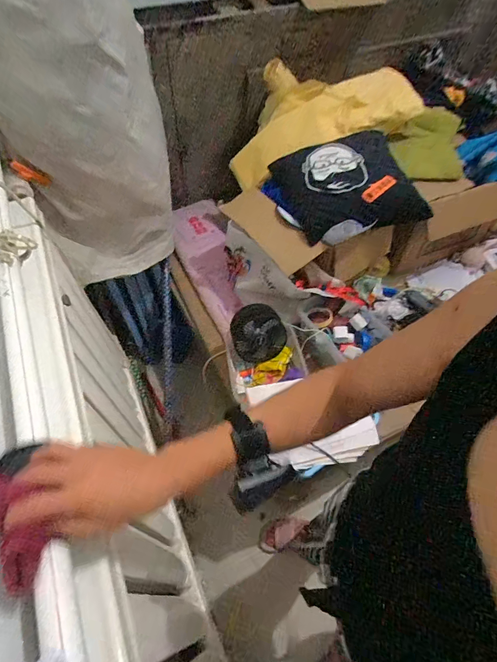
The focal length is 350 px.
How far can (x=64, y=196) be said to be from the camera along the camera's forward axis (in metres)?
0.962

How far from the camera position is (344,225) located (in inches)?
37.53

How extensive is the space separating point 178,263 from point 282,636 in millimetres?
1262

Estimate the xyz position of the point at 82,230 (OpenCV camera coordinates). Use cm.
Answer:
(-49.4, -29.8, 105.1)

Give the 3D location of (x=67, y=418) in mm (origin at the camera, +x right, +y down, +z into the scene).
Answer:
(-249, 121, 486)

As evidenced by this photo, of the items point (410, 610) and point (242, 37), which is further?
point (242, 37)

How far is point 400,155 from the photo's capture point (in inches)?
44.85

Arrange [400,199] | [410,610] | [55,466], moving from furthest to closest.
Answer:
[400,199] > [410,610] > [55,466]

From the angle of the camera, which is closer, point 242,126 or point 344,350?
point 344,350

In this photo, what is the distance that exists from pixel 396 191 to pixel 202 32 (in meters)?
0.793

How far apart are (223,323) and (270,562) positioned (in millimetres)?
812

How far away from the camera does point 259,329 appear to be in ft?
3.241

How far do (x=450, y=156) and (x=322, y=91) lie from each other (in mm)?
501

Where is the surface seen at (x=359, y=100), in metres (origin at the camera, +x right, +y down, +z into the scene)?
(0.380, -0.791, 1.184)

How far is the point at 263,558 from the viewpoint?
114.6 cm

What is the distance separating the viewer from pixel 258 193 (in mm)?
1131

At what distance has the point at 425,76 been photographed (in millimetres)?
1527

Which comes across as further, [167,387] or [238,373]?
[167,387]

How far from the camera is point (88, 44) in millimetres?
731

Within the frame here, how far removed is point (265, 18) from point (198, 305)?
0.962 m

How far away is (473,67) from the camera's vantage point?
6.063ft

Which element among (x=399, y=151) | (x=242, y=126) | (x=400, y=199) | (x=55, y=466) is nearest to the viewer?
(x=55, y=466)

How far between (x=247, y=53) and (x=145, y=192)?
2.207ft
